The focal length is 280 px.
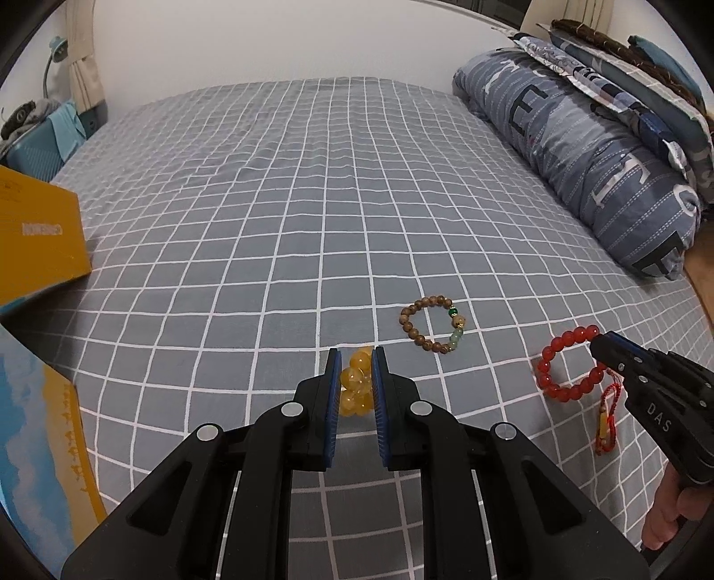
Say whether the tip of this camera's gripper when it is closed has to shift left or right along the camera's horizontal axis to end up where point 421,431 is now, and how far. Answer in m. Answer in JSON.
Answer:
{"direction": "right", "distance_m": 0.019}

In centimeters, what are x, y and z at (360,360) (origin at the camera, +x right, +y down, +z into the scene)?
(0.3, 3.2, 12.5)

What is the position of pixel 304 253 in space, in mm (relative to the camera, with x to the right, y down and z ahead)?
(-54, -41, 287)

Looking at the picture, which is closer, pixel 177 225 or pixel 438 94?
pixel 177 225

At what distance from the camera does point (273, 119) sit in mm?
572

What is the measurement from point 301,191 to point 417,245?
0.606ft

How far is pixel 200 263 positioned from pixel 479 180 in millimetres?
493

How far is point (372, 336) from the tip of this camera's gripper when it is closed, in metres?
0.097

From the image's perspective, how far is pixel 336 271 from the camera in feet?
0.895

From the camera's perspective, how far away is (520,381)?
0.205 metres

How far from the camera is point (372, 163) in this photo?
1.501ft

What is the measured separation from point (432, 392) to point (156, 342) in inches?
9.50

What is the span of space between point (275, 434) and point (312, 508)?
126 mm

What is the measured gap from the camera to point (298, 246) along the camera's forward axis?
11.58 inches

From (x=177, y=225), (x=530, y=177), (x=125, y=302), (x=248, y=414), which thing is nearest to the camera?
(x=248, y=414)

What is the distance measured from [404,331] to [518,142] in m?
0.683

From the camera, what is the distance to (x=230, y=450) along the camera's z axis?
2.37 inches

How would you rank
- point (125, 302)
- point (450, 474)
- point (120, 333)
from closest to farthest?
point (450, 474) → point (120, 333) → point (125, 302)

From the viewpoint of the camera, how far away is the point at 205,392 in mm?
177

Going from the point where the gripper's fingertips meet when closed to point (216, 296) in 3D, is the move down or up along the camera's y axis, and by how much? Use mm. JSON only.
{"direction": "up", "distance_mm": 31}

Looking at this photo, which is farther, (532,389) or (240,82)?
(240,82)

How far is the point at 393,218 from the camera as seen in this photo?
1.142 ft

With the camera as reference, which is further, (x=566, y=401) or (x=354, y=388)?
(x=566, y=401)

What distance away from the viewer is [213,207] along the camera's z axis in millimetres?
336

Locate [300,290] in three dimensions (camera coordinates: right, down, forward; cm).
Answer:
(-5.0, -0.2, 25.3)

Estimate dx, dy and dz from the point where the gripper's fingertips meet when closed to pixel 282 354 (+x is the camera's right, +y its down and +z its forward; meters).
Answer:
(-0.057, 0.015, 0.078)

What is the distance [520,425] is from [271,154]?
21.39 inches
